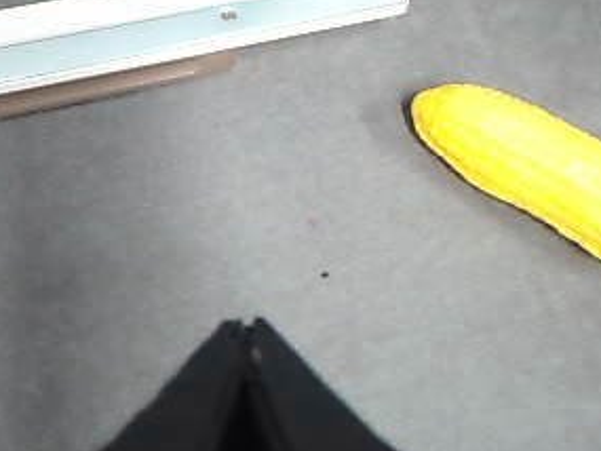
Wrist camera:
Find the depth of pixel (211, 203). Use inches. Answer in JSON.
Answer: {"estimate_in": 17.4}
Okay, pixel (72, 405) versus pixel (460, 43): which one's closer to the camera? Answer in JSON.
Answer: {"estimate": "pixel (72, 405)"}
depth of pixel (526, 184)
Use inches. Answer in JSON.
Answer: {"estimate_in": 17.3}
